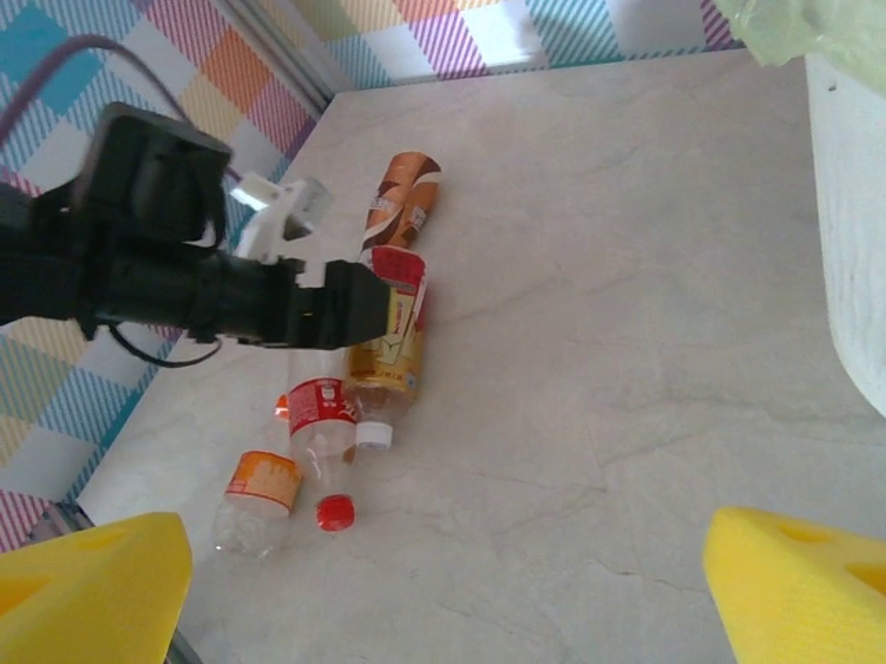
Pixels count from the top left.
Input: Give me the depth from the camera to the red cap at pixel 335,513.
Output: Approximately 43.3 cm.
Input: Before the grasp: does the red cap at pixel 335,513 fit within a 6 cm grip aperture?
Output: yes
